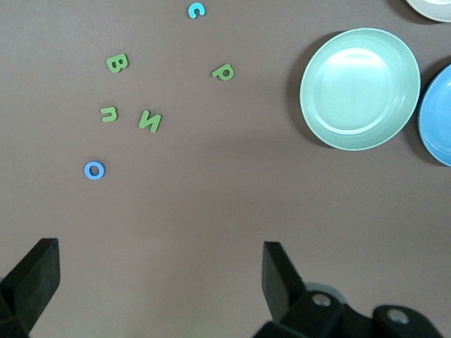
- The green plate: how wide? Tell me briefly.
- 19.4 cm
- the depth at the green plate? Tell me briefly.
- Depth: 57.5 cm.
